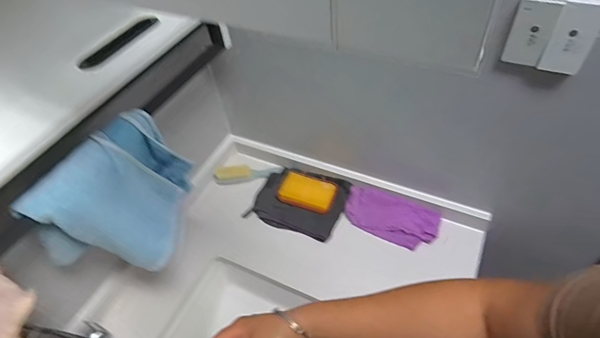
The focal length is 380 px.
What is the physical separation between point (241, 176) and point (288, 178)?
0.407 ft

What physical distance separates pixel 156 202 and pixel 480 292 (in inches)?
16.82

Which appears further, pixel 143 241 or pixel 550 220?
pixel 550 220

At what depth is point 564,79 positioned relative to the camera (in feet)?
1.536

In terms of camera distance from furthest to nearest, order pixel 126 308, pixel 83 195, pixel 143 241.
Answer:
pixel 126 308
pixel 143 241
pixel 83 195

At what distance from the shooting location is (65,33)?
47.0 cm

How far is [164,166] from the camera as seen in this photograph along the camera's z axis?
56.9 centimetres

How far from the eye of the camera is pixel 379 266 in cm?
72.0

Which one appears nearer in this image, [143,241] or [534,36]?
[534,36]

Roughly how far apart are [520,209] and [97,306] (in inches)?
29.91

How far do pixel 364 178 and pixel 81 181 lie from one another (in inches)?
20.40

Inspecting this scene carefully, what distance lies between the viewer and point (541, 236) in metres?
0.671

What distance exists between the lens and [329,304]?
46.0 cm

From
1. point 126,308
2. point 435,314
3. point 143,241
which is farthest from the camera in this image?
point 126,308

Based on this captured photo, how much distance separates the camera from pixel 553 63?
0.462 meters

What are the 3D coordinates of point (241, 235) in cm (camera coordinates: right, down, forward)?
(-12.3, 14.0, 79.9)

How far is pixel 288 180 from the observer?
2.679 ft

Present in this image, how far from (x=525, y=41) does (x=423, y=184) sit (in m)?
0.328

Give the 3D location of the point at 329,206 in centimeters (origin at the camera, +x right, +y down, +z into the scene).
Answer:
(6.1, 7.7, 78.4)

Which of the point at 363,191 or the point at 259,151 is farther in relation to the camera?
the point at 259,151

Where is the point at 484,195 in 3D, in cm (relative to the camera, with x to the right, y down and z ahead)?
(32.5, 4.7, 67.0)

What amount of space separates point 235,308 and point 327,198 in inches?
12.25

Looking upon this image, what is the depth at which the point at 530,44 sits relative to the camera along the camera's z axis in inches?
18.13
